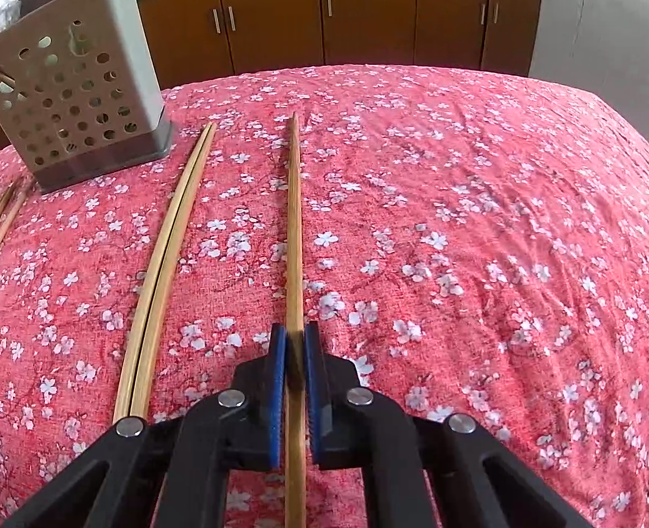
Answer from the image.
camera range to the spot at column 62, row 171: 0.198 metres.
the single chopstick near column 294, row 223 distance from viewpoint: 0.170 metres.
range to the spot at column 436, row 208: 0.181 metres.
